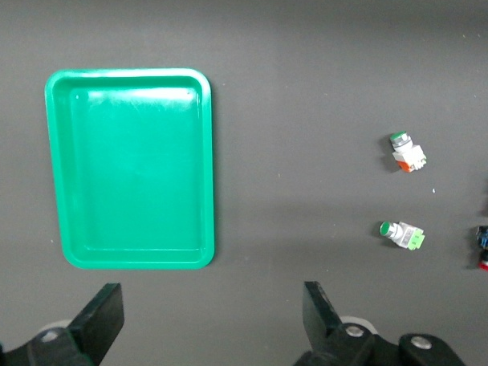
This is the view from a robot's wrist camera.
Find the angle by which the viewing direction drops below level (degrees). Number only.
80
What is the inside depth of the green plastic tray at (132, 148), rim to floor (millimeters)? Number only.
29
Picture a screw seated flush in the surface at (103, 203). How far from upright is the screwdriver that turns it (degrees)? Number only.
0
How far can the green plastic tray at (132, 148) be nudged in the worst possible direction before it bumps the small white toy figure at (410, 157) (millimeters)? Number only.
288
